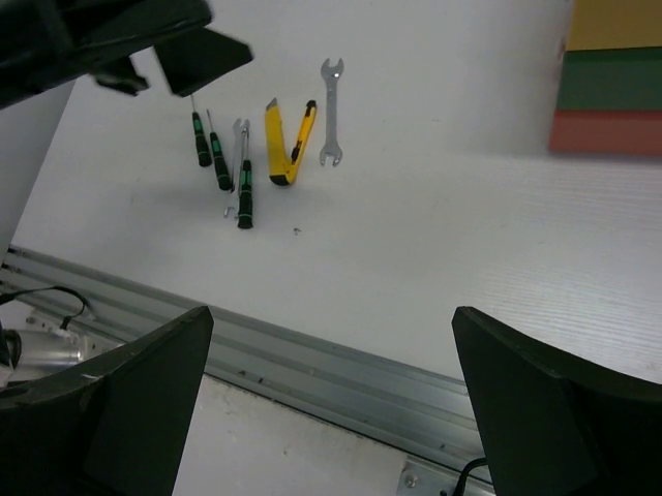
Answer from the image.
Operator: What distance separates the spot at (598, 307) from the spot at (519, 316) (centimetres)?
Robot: Roughly 6.6 cm.
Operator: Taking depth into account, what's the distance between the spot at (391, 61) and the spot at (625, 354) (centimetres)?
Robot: Roughly 40.4 cm.
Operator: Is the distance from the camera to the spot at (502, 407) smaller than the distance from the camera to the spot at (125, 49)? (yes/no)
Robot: Yes.
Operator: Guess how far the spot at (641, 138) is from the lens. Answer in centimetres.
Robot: It's about 34.7 cm away.
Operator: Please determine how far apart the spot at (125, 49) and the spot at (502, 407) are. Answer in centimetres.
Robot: It's about 27.2 cm.
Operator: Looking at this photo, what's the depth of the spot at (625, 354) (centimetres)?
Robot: Around 34.2 cm.
